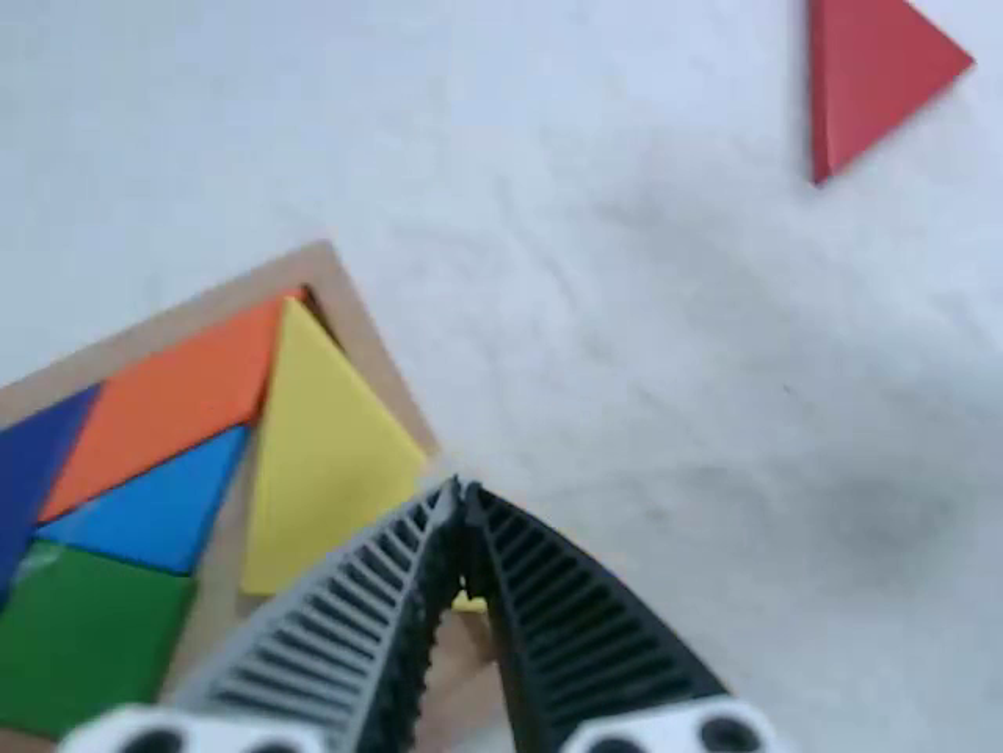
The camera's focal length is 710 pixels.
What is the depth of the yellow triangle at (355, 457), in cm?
18.7
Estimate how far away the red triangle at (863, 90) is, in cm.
23.2
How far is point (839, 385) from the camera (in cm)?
20.1
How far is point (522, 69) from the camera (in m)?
0.230
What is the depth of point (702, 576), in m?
0.182
